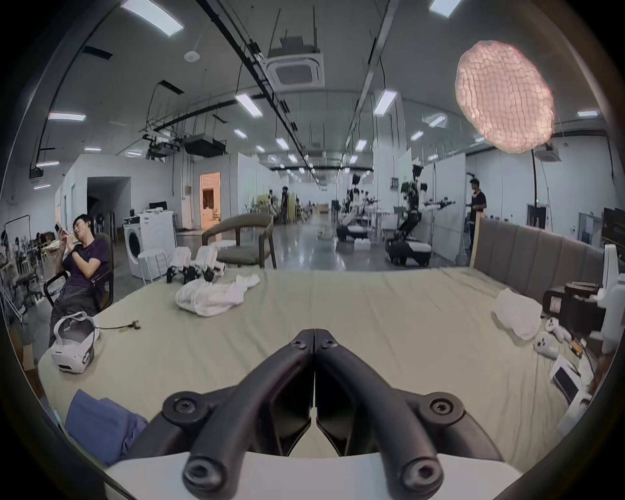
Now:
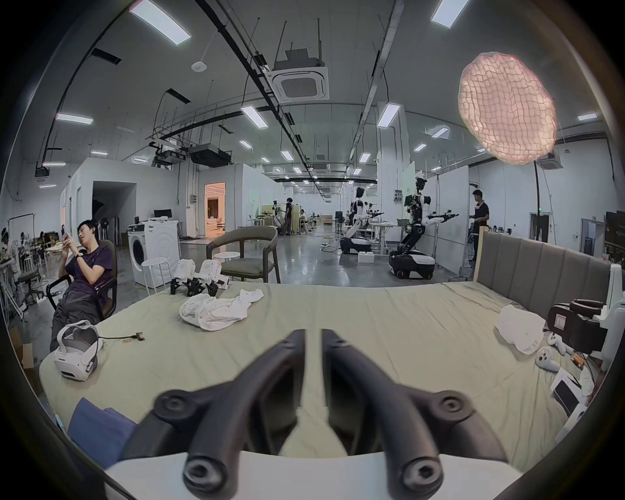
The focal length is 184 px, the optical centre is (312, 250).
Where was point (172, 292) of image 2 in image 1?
[168, 281]
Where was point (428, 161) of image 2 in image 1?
[425, 150]
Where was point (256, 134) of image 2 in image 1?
[250, 123]
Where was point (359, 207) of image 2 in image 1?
[355, 195]
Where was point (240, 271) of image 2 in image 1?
[237, 258]
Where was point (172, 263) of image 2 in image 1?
[168, 254]
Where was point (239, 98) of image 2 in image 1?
[233, 87]
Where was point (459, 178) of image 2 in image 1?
[456, 167]
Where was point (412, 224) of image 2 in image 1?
[408, 211]
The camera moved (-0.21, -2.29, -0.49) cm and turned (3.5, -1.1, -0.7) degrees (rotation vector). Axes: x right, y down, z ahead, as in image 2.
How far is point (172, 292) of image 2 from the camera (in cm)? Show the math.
In image 1: (168, 281)
Lens distortion: too large to triangulate
Depth by eye ≈ 81.5 cm
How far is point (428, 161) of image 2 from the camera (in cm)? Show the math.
In image 1: (425, 150)
Lens distortion: too large to triangulate
Depth by eye ≈ 631.1 cm
